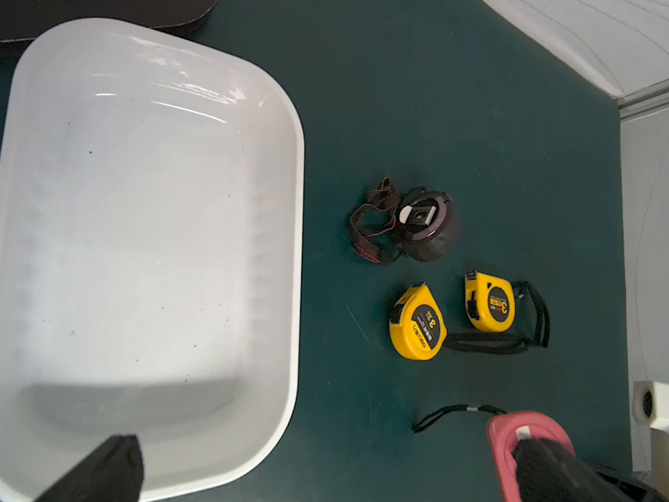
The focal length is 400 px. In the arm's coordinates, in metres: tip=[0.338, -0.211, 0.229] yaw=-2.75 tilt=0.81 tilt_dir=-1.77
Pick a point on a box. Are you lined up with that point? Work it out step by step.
Box: pixel (137, 32)
Where the gripper would land if it went straight down: (175, 366)
Gap right in the picture ≈ -0.043 m
Gap up in the picture ≈ 0.189 m
Picture right, in the arm's axes = (cos(yaw), sin(yaw)) = (cos(-2.75), sin(-2.75)) = (-0.924, -0.382)
Picture up, in the arm's axes = (-sin(yaw), cos(yaw)) = (0.382, -0.924)
Move = gap right × picture right + gap up × picture up = -0.043 × (-0.924, -0.382) + 0.189 × (0.382, -0.924) = (0.112, -0.158) m
New position = tip + move = (0.338, -0.211) + (0.112, -0.158) = (0.450, -0.369) m
Length of the move = √(0.112² + (-0.158)²) = 0.194 m
Lined up (within 0.02 m)? 0.194 ≥ 0.02, so no
